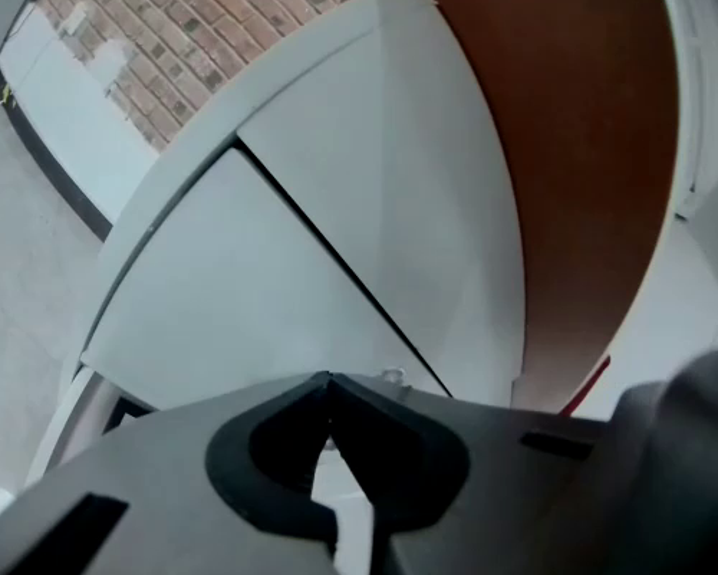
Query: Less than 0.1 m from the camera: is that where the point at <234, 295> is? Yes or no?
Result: yes
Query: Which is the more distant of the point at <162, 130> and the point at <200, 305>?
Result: the point at <162, 130>
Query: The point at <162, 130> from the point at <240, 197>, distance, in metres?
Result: 0.689 m
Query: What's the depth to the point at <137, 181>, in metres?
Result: 0.375 m
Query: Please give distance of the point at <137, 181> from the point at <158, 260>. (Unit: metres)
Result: 0.692 m
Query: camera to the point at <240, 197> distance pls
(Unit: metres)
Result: 0.056 m
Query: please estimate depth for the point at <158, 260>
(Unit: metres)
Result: 0.059 m
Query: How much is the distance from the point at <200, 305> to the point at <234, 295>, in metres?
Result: 0.017 m
